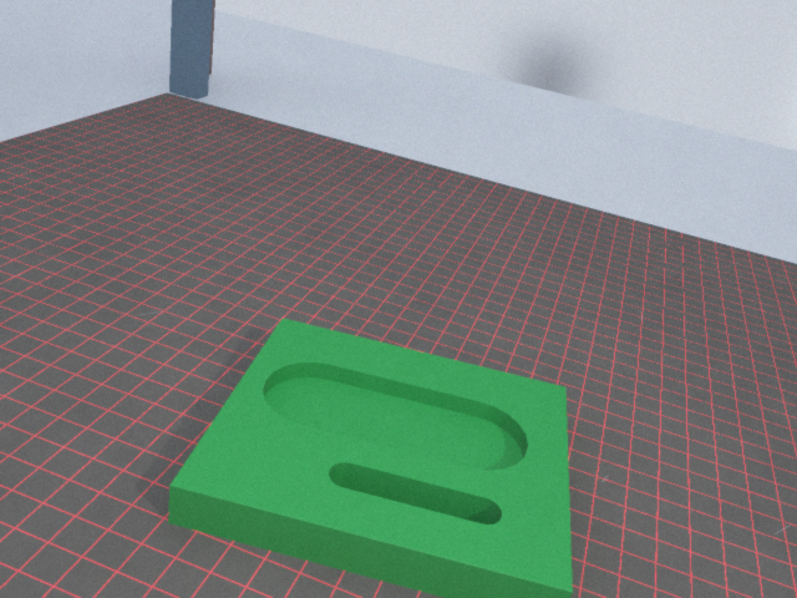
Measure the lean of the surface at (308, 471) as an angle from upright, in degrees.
90
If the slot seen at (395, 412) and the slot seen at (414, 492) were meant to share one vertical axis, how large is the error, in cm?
5
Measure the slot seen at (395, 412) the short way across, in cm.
5
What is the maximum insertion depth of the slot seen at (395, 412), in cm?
1
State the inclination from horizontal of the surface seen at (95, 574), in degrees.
0
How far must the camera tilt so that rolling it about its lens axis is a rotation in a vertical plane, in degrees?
28
